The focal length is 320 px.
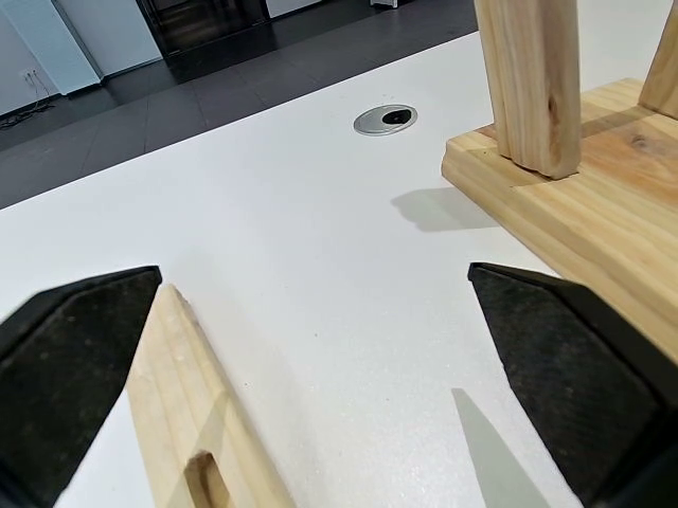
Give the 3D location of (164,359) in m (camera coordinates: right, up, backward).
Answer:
(-0.086, -0.047, -0.163)

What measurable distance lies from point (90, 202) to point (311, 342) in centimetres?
33.2

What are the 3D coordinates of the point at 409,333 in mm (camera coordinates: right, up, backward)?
(37, -33, -160)

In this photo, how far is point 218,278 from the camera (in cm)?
22.2

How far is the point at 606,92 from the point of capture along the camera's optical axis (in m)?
0.232

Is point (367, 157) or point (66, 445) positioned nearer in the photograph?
point (66, 445)

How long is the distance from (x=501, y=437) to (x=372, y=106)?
1.158 feet

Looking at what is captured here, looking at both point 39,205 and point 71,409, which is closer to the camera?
point 71,409

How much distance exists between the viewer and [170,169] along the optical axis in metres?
0.367

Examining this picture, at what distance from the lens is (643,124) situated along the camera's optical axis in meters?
0.195

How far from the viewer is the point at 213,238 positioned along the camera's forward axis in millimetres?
259

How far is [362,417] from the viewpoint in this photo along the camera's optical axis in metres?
0.137

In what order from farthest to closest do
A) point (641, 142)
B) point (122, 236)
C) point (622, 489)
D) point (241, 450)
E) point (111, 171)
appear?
point (111, 171), point (122, 236), point (641, 142), point (241, 450), point (622, 489)

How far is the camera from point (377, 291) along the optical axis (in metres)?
0.183

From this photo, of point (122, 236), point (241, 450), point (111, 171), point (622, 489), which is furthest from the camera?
point (111, 171)

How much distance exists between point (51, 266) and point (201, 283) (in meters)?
0.168

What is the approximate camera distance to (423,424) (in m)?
0.130

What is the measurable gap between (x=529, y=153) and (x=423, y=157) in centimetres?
11.1

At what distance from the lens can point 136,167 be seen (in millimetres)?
389

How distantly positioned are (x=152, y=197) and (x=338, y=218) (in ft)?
0.701

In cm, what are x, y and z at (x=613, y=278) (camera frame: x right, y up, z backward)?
(11.8, -0.5, -13.6)

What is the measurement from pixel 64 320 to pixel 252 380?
109 mm

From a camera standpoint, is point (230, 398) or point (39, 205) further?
point (39, 205)
